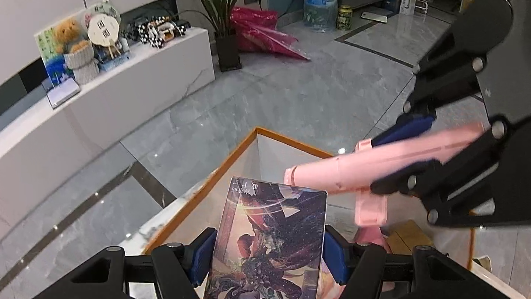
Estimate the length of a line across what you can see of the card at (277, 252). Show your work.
Physical size ≈ 5.2 cm
Edges: (215, 243), (321, 259)
Apparent size = √((321 − 215)² + (259 − 243)²) = 107 px
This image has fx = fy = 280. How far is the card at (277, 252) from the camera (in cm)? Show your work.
Distance from the camera = focal length × physical size ÷ apparent size = 280 × 5.2 ÷ 107 = 13.6 cm
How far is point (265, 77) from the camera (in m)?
1.439
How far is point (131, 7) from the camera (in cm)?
106.5
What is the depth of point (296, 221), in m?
0.137
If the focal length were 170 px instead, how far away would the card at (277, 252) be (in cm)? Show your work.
Distance from the camera = focal length × physical size ÷ apparent size = 170 × 5.2 ÷ 107 = 8.3 cm
